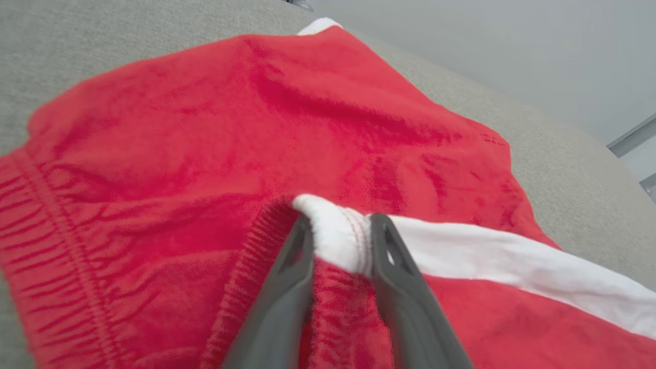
what is distance of pixel x=141, y=344 to the camera
Answer in centimeters. No need to be exact.

9 cm.

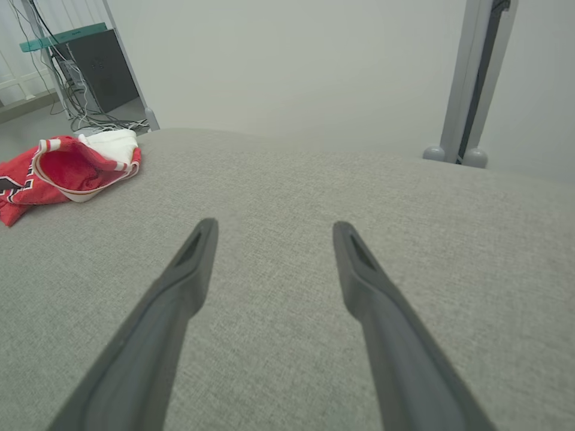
what is distance of pixel x=76, y=300 to the camera
Answer in centimeters. No need to be exact.

21 cm.

